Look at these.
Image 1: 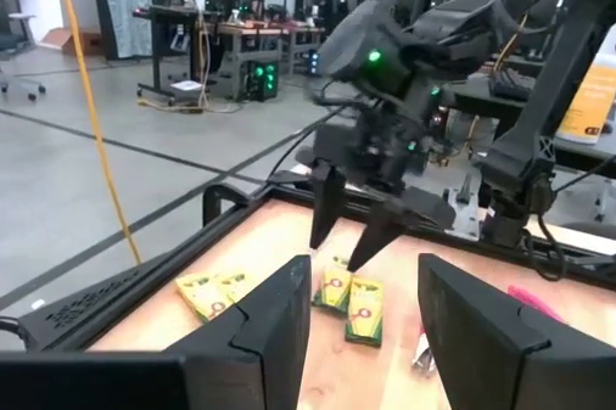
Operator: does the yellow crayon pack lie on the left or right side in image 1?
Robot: left
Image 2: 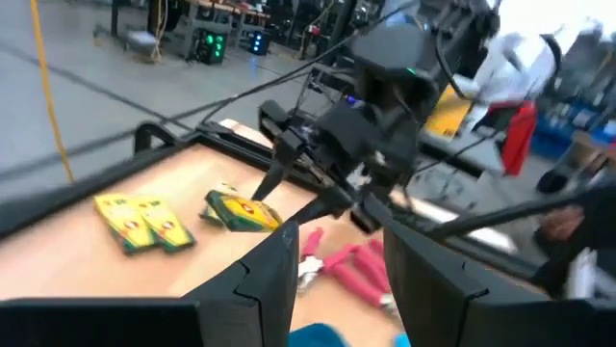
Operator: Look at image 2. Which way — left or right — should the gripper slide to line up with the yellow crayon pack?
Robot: left
